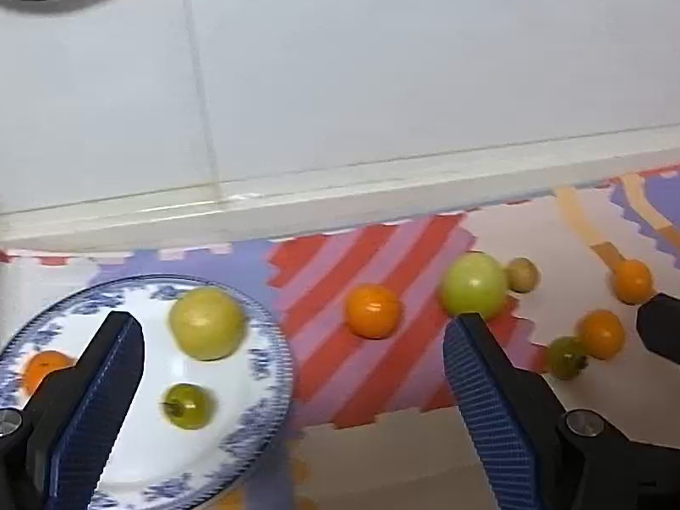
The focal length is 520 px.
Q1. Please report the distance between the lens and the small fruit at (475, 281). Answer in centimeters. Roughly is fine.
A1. Close to 34 cm.

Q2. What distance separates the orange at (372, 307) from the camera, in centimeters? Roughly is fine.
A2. The orange at (372, 307) sits about 33 cm away.

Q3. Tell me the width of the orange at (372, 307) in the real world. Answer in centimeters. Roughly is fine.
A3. I'd estimate 4 cm.

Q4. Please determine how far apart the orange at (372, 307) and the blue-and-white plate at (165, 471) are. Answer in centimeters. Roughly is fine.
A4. 17 cm

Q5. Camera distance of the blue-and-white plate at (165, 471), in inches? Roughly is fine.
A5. It's roughly 10 in from the lens.

